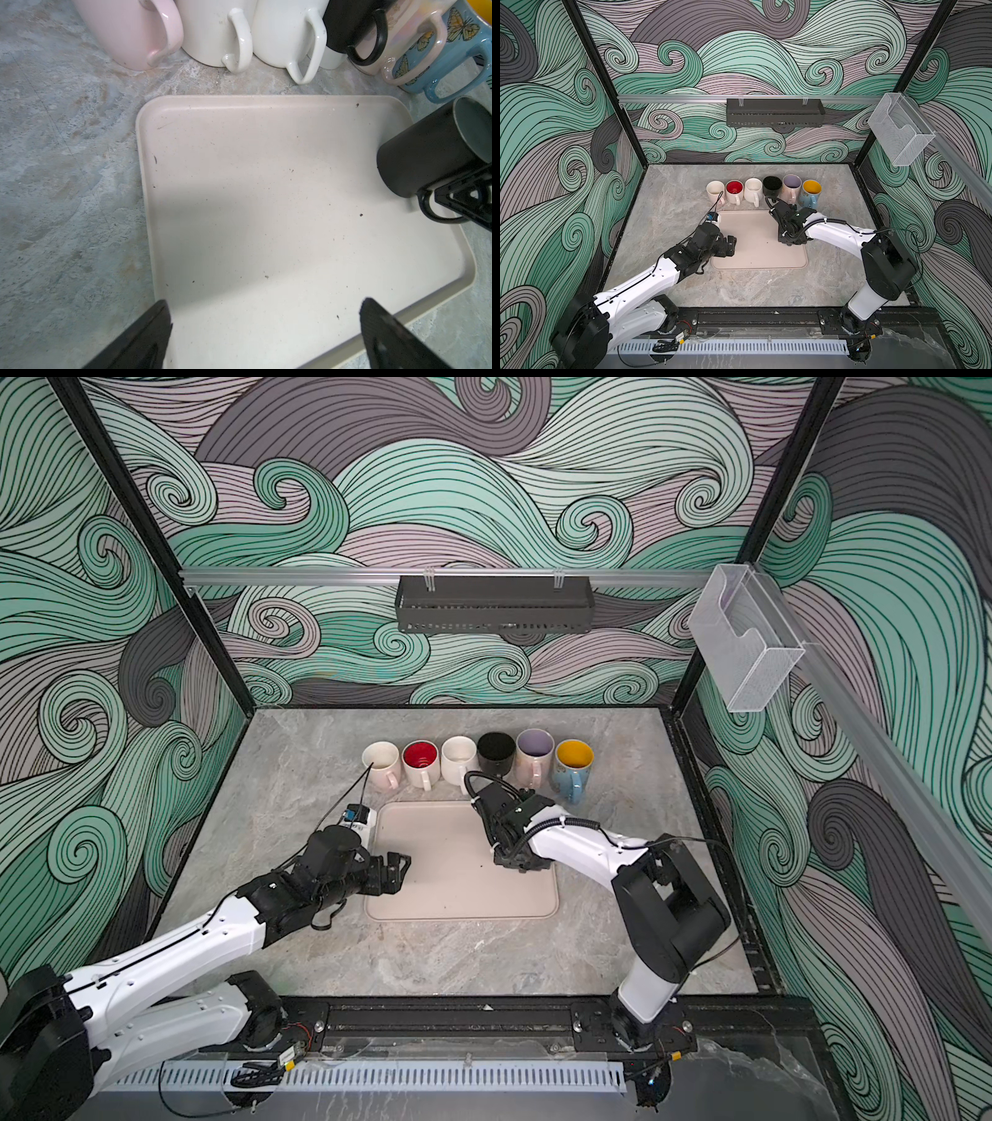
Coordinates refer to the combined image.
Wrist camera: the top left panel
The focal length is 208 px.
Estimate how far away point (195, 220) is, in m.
0.192
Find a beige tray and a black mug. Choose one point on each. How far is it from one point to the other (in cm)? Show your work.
Beige tray: at (261, 191), depth ≈ 22.2 cm
Black mug: at (430, 153), depth ≈ 22.3 cm
Difference across the image ≈ 18.7 cm
Depth difference = 22.3 − 22.2 = 0.1 cm
Total distance = √(difference across the image² + depth difference²) = √(18.7² + 0.1²) = 18.7 cm
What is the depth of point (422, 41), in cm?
31.1
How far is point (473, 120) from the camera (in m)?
0.213
